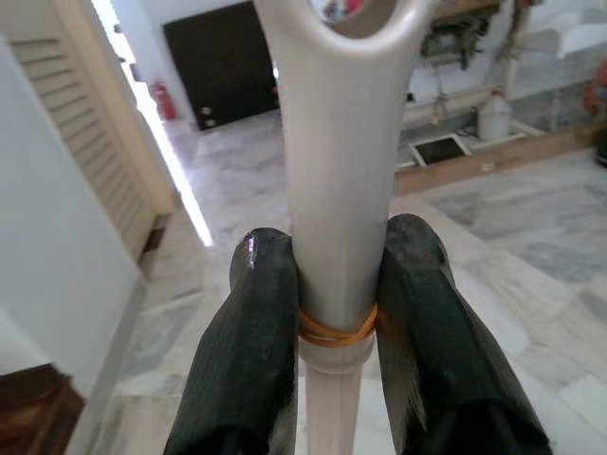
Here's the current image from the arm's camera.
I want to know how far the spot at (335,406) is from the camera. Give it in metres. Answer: The spot at (335,406) sits about 0.121 m away.
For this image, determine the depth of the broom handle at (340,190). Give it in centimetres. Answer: Close to 6.9 cm.
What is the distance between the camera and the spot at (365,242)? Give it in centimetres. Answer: Around 7.9 cm.
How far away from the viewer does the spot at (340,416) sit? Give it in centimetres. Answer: Depth: 12.6 cm.
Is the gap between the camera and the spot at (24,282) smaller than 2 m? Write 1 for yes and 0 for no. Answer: 1
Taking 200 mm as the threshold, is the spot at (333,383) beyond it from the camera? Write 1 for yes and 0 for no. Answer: 0
